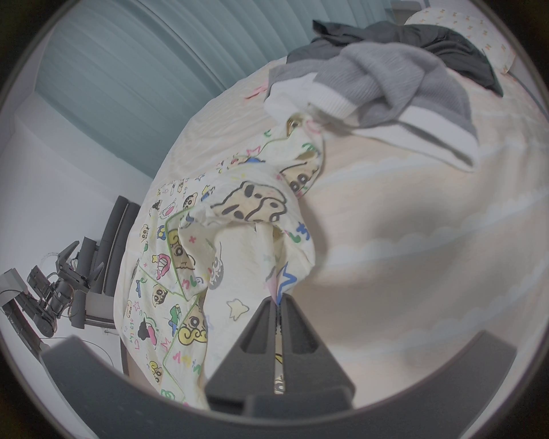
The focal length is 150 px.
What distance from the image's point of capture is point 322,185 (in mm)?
140

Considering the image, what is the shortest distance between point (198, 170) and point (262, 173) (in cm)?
27.8

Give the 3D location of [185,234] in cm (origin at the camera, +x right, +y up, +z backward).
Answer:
(-7.8, -1.4, -11.8)

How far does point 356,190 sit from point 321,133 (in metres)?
0.098

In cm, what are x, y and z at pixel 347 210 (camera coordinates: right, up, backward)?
(6.3, 0.8, -11.9)

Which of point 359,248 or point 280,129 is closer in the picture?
point 359,248

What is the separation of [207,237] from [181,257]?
0.114 feet

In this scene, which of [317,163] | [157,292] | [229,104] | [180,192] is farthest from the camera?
[229,104]

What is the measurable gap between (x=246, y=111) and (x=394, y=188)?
404 mm

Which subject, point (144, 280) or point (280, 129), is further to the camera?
point (144, 280)

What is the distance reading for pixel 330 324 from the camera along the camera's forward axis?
91mm

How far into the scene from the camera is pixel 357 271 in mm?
98

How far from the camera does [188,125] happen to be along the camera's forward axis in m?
0.821

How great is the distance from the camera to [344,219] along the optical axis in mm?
118

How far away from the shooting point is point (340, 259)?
0.107 metres

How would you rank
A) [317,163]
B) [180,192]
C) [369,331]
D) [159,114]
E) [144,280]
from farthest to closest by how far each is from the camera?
[159,114] → [180,192] → [144,280] → [317,163] → [369,331]

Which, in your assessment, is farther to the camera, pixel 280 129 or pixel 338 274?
pixel 280 129

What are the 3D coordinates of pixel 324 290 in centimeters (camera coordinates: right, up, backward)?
(3.9, -5.5, -10.4)

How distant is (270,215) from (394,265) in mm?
98

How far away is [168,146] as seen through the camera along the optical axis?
1.390 meters

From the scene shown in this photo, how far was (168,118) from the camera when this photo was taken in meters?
1.094

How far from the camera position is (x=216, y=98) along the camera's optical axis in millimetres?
808

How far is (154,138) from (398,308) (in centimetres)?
209.1
